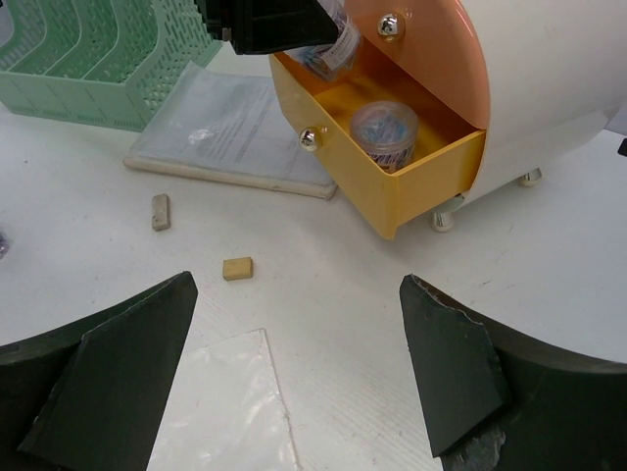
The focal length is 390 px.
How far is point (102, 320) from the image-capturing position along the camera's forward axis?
3.75 inches

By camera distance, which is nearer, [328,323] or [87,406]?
[87,406]

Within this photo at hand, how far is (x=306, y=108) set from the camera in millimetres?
352

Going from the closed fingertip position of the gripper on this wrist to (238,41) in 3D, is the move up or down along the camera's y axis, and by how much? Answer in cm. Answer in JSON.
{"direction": "up", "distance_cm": 15.3}

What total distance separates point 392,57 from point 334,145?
0.317 ft

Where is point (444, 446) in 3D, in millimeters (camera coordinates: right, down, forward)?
(35, 56, 103)

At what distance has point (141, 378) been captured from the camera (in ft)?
0.34

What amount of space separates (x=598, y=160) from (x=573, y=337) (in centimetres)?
24.5

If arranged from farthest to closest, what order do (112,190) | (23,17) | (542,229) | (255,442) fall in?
(23,17), (112,190), (542,229), (255,442)

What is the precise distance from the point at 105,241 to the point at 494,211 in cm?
48.8

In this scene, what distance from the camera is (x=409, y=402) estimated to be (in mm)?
343

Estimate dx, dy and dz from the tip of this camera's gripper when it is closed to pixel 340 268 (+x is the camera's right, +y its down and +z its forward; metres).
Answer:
(0.036, 0.014, 0.282)

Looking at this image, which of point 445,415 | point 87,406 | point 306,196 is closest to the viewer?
point 87,406

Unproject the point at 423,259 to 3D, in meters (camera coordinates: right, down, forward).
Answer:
(0.121, 0.020, 0.423)

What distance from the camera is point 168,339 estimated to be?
0.403 ft

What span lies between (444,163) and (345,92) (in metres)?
0.20

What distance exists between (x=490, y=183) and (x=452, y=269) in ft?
0.36

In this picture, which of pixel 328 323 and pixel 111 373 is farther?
pixel 328 323

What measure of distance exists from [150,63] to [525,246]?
0.58 metres

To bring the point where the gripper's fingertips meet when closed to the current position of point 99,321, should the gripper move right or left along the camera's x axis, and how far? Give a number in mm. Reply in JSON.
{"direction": "left", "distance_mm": 47}

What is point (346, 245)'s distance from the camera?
44.7cm

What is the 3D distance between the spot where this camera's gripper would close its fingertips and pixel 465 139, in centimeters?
20.0

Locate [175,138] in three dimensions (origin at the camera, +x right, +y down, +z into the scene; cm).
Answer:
(-21.1, -15.7, 58.5)

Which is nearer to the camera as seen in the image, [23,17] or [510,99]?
[510,99]

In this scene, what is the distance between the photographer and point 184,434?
347 mm

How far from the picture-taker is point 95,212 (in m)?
0.53

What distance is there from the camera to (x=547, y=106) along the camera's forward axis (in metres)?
0.29
